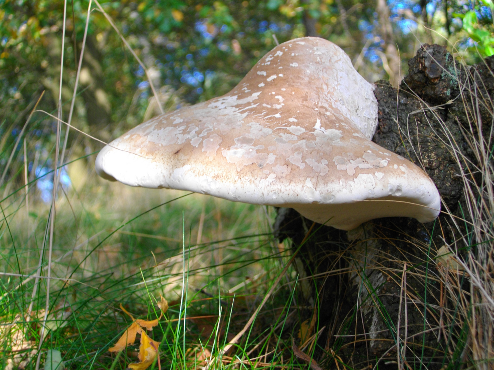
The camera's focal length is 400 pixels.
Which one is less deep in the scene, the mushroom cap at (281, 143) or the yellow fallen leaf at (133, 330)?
mushroom cap

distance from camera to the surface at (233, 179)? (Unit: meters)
0.192

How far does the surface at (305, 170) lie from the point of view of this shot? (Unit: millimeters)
191

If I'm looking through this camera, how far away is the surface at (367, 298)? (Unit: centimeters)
26.0

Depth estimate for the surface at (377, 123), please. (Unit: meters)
0.290

